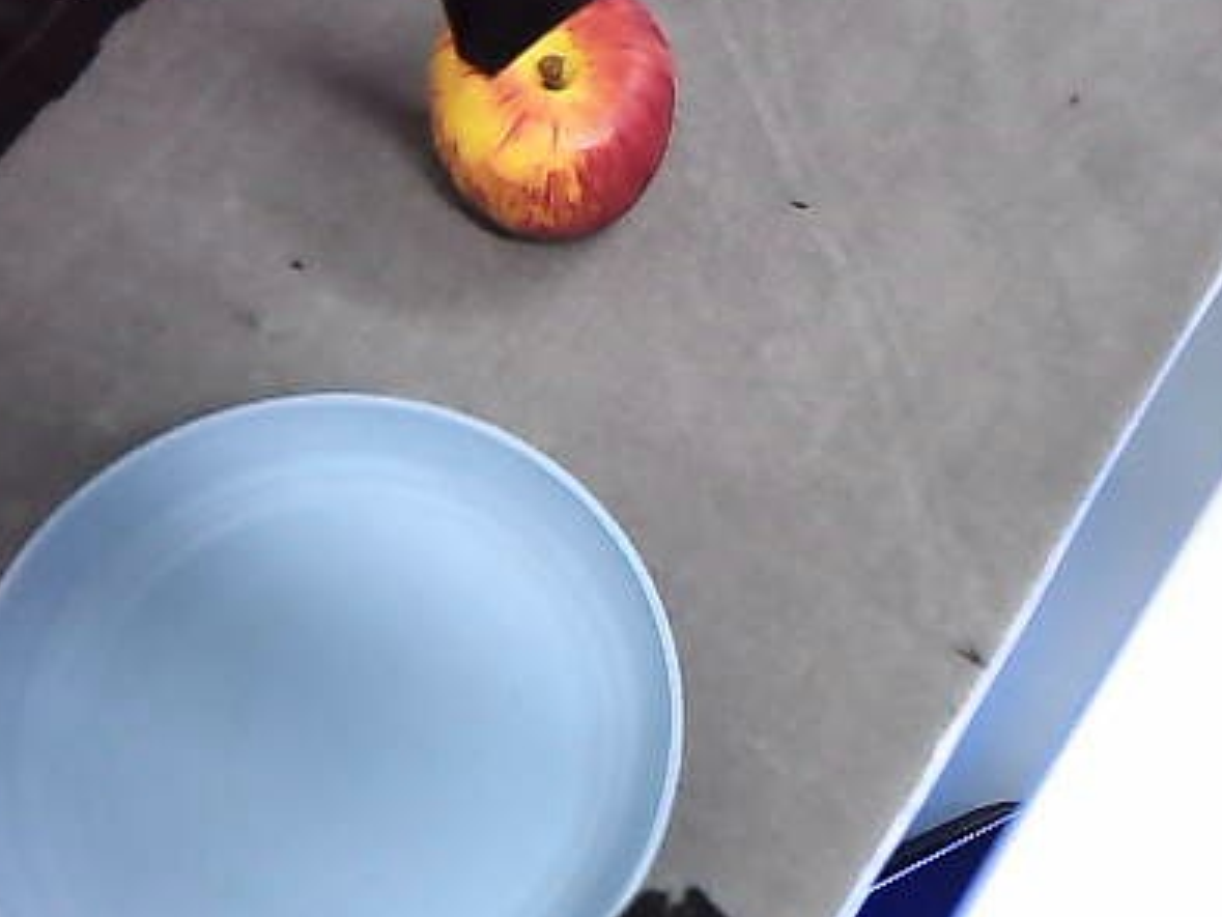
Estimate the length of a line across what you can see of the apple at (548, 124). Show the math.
Actual size ≈ 7.5 cm
Edges: (438, 157), (674, 88)
Size in pixels = √((674 - 438)² + (157 - 88)²) = 246 px
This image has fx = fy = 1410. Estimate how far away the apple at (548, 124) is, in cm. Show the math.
Depth = focal length · actual size / size in pixels = 1410 · 7.5 / 246 = 43.0 cm
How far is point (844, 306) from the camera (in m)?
0.459
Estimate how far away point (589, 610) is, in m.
0.416
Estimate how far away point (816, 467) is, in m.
0.442
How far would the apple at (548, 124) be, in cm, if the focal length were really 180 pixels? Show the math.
Depth = focal length · actual size / size in pixels = 180 · 7.5 / 246 = 5.5 cm
